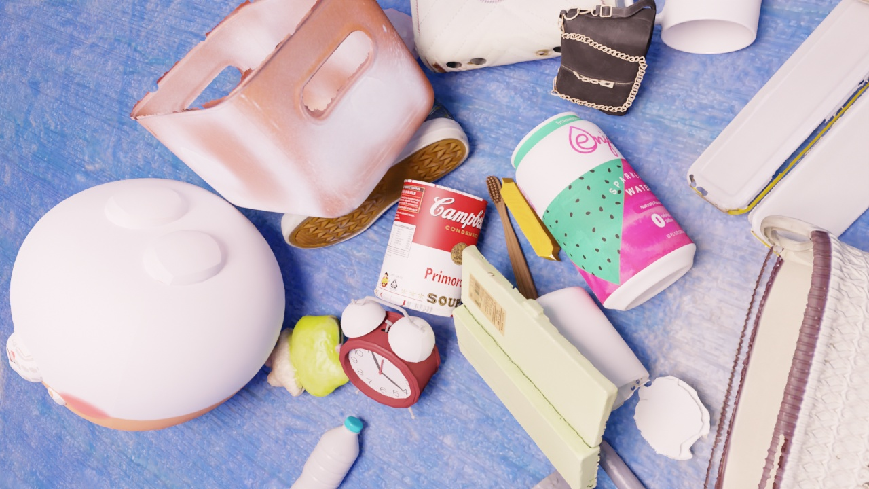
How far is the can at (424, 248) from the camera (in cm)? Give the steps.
Edge pixels: (447, 187), (413, 310)
Physical size ≈ 12.5 cm
Size in the image = sqrt((447 - 413)^2 + (310 - 187)^2) = 128 px
Focal length ≈ 620 px
Distance = focal length * physical size / size in the image = 620 * 12.5 / 128 = 60.5 cm
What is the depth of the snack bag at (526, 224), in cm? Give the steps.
Edge pixels: (501, 178), (559, 260)
Physical size ≈ 9.7 cm
Size in the image = sqrt((559 - 501)^2 + (260 - 178)^2) = 100 px
Distance = focal length * physical size / size in the image = 620 * 9.7 / 100 = 60.1 cm
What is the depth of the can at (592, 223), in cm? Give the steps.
Edge pixels: (532, 129), (661, 291)
Physical size ≈ 17.9 cm
Size in the image = sqrt((661 - 532)^2 + (291 - 129)^2) = 207 px
Distance = focal length * physical size / size in the image = 620 * 17.9 / 207 = 53.6 cm
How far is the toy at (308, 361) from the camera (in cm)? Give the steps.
Edge pixels: (267, 379), (349, 379)
Physical size ≈ 9.1 cm
Size in the image = 349 - 267 = 82 px
Distance = focal length * physical size / size in the image = 620 * 9.1 / 82 = 68.8 cm
